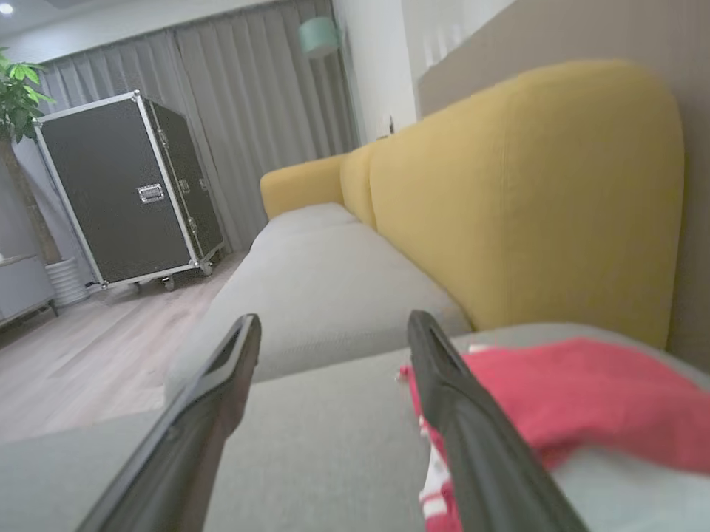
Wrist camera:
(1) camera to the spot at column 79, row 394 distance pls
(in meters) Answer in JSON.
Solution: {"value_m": 1.278}
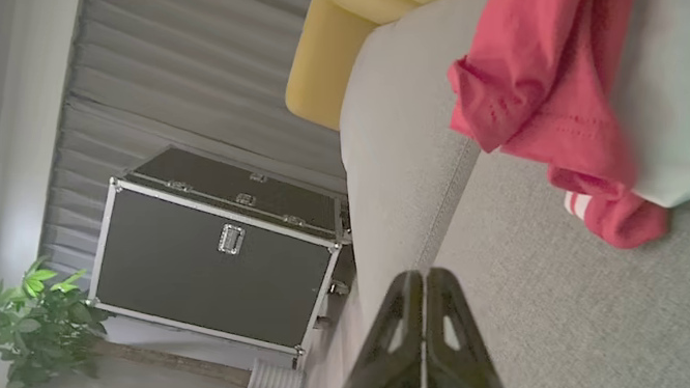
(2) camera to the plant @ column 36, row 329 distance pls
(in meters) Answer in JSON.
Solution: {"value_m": 3.118}
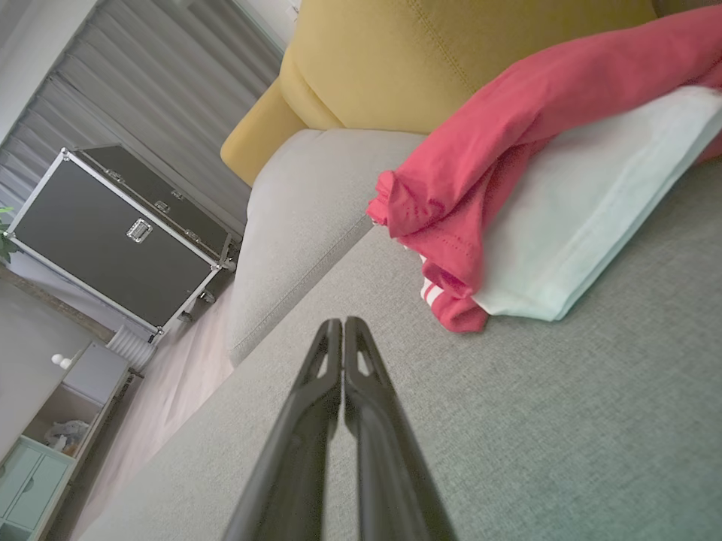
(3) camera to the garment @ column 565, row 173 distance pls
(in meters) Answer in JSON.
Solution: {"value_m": 0.193}
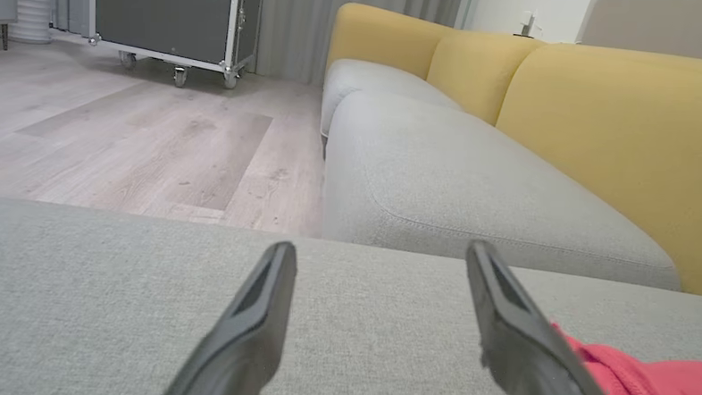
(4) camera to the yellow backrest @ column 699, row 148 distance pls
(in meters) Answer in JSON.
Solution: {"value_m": 0.748}
